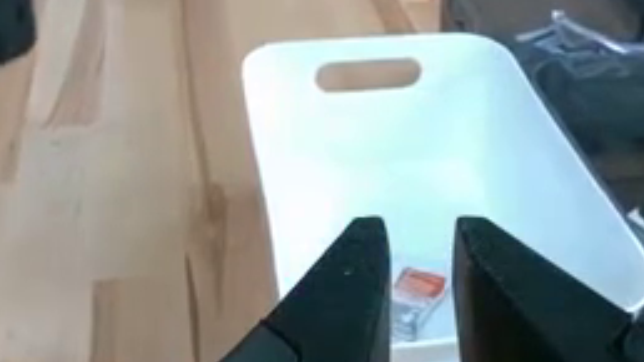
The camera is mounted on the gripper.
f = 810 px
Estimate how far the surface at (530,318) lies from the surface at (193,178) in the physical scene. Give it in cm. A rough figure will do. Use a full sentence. The Euclidean distance from the surface at (193,178) to the surface at (530,318) measures 39 cm.
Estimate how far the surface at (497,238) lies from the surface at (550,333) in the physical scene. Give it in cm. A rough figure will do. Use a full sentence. The Euclidean distance from the surface at (550,333) to the surface at (497,238) measures 3 cm.
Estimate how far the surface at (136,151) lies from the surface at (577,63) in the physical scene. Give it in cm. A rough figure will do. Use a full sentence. The Euclidean distance from the surface at (577,63) to the surface at (136,151) measures 25 cm.
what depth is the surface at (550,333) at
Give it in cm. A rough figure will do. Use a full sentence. The surface at (550,333) sits 7 cm from the camera.
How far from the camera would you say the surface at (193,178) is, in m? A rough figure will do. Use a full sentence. The camera sees the surface at (193,178) at a depth of 0.45 m.
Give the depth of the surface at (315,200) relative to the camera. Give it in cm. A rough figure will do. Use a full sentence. Relative to the camera, the surface at (315,200) sits at a depth of 44 cm.
